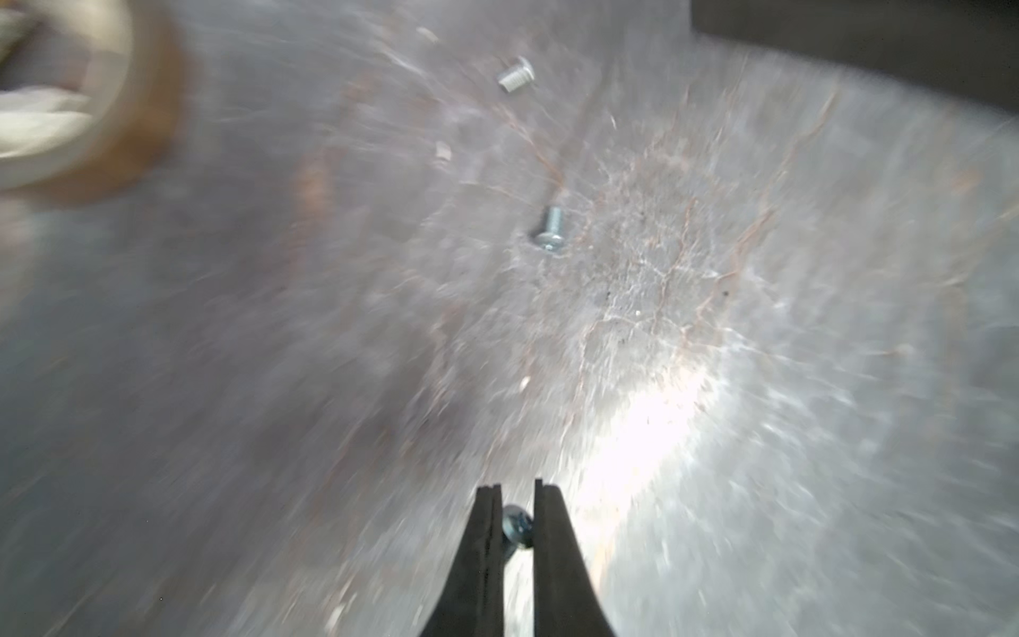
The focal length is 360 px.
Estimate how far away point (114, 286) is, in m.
0.139
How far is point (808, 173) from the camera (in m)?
0.160
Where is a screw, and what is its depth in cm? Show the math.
Pixel: (550, 240)
Edge pixels: (545, 249), (561, 212)
Size in the image = √((561 - 545)² + (249 - 212)²) = 40 px
Physical size ≈ 1.6 cm
Distance from the camera = focal length × physical size / size in the image = 360 × 1.6 / 40 = 14.4 cm
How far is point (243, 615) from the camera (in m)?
0.135
